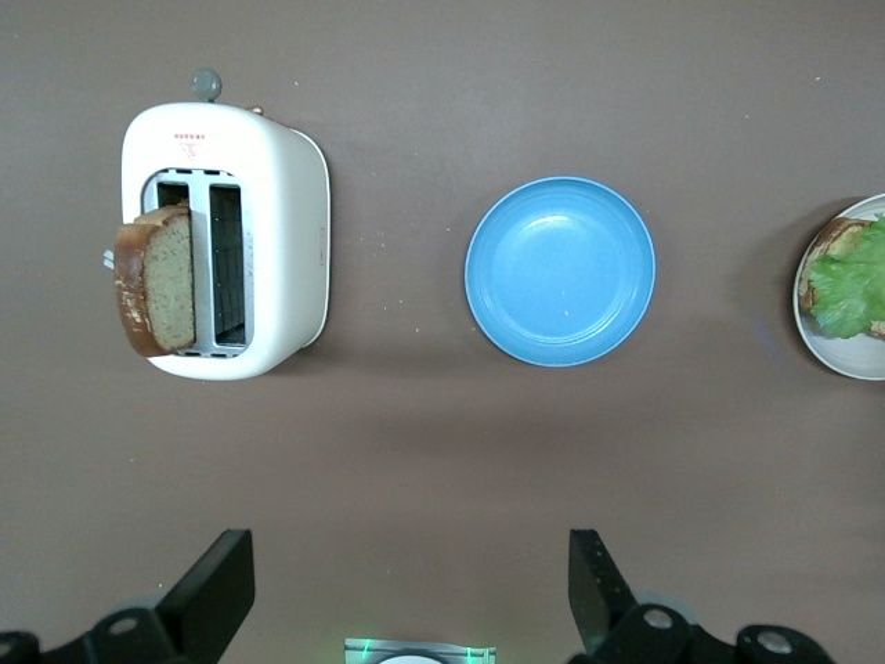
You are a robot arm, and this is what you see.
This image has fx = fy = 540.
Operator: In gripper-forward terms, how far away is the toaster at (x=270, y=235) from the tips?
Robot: 27.1 centimeters.
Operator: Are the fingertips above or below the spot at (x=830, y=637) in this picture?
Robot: Above.
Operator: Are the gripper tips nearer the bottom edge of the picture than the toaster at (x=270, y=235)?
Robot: Yes.
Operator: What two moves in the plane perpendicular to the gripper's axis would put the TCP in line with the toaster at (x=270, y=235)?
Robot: Left by 13.0 centimeters, up by 12.0 centimeters.
